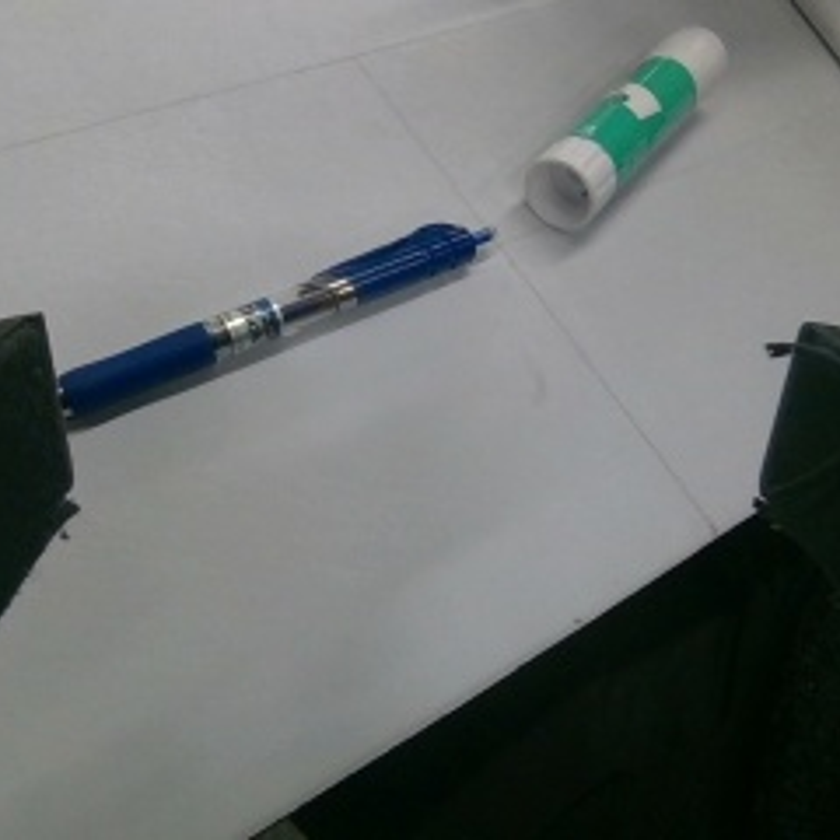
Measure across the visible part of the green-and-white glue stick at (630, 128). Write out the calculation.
Physical span ≈ 2.3 cm
Edges: (604, 102), (653, 151)
Span in the image = √((653 - 604)² + (151 - 102)²) = 69 px
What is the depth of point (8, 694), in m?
0.161
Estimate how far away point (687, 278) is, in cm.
24.6
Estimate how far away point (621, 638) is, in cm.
22.2
